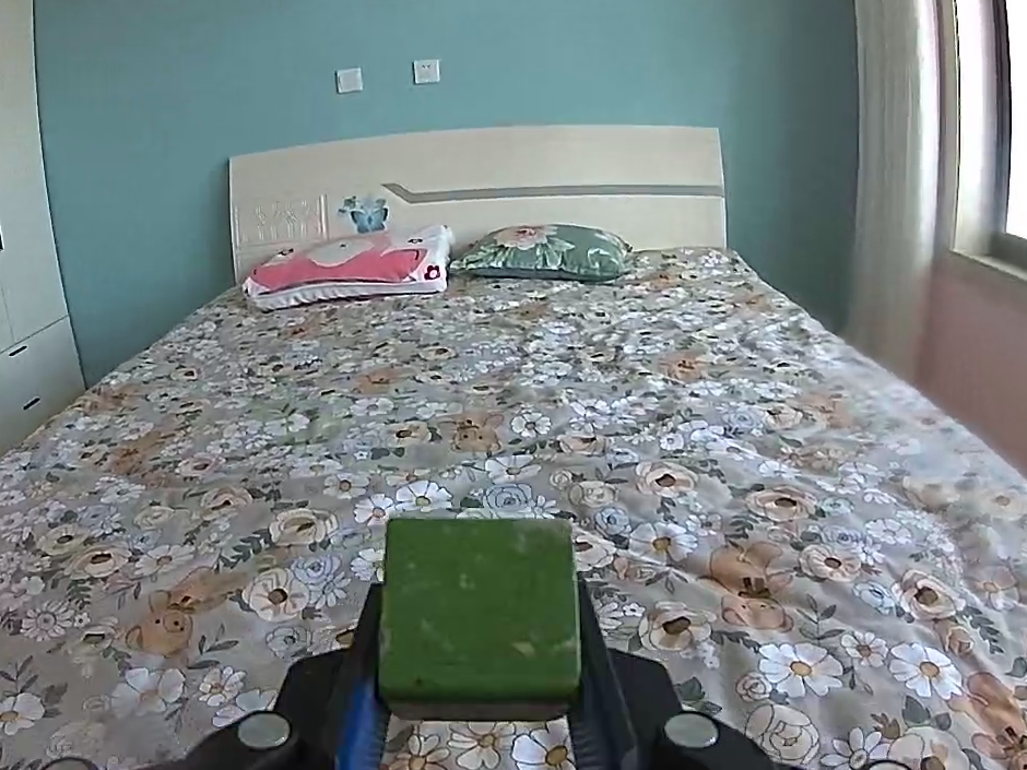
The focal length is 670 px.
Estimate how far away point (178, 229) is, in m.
2.334
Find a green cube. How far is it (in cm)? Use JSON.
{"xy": [479, 619], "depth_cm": 9.2}
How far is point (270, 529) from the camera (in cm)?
80.8
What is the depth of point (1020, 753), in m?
0.385
